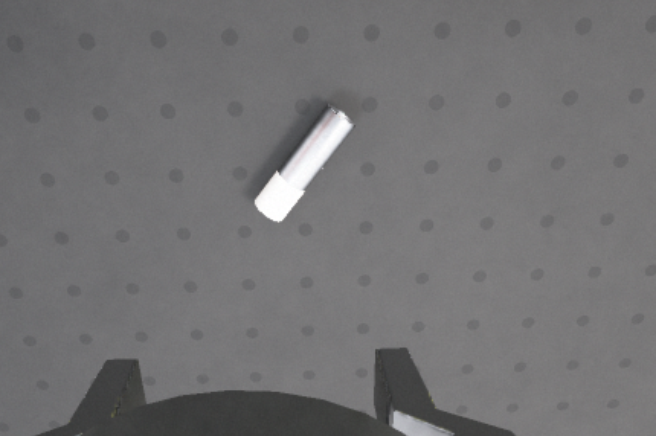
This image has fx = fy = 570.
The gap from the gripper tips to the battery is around 16.8cm.
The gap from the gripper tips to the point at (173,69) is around 19.7cm.
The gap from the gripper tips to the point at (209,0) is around 20.3cm.
